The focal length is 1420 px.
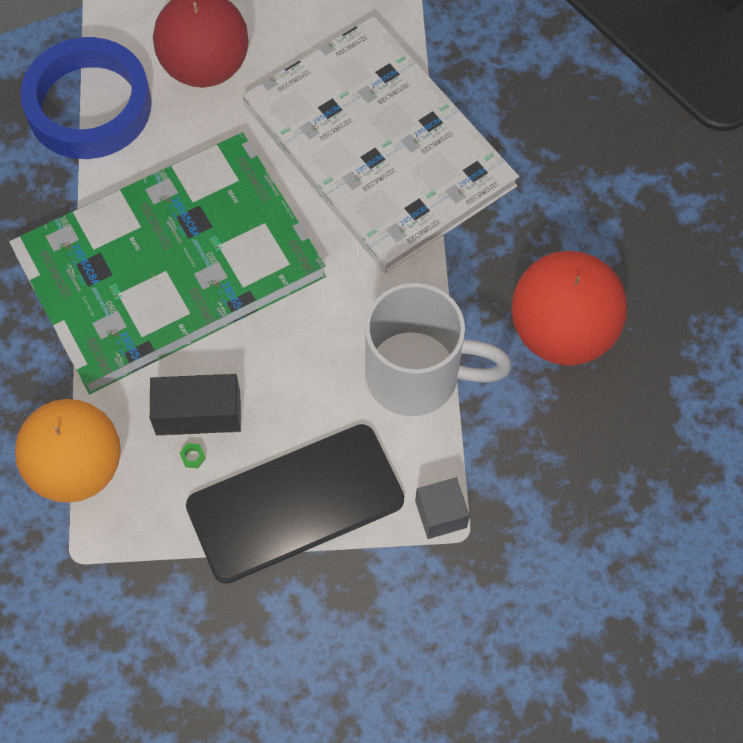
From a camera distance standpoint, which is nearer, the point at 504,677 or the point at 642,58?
the point at 504,677

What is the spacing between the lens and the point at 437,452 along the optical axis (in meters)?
1.038

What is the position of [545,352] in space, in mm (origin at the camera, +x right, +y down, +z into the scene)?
(126, -14, 1025)

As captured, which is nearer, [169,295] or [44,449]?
[44,449]

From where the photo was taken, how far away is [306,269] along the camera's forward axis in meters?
1.077

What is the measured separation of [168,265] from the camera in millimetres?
1077

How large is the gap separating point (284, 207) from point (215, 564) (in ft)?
0.934

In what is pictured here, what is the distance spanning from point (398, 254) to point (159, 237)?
184 millimetres

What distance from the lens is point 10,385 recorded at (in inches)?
41.64

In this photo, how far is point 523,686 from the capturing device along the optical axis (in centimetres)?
97.1

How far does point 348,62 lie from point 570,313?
0.306 metres

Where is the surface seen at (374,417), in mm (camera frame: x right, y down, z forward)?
(2, 34, 1049)

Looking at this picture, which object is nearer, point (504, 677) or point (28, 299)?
point (504, 677)

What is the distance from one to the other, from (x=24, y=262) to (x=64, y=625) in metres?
0.280

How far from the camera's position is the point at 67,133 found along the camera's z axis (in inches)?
43.99

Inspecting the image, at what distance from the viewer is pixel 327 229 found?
111.1cm

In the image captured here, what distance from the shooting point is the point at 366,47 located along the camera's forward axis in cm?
116.2
